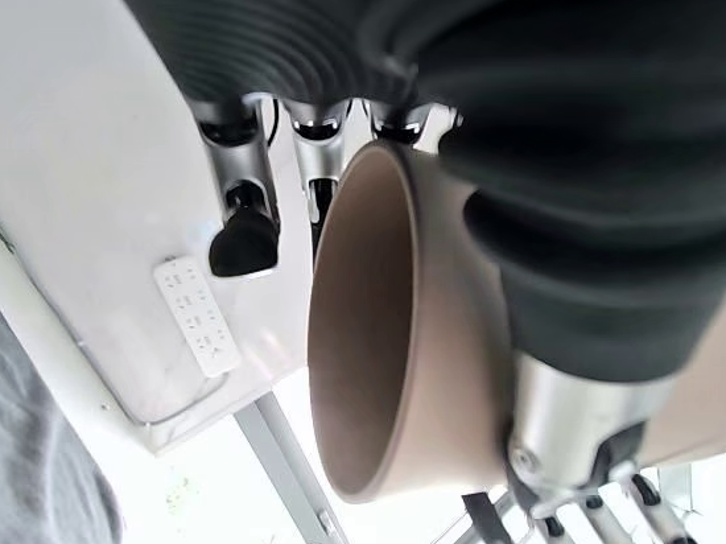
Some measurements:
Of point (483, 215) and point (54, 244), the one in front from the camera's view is point (483, 215).
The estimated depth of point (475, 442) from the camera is 8.7 cm.
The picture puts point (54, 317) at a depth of 65.0 cm.
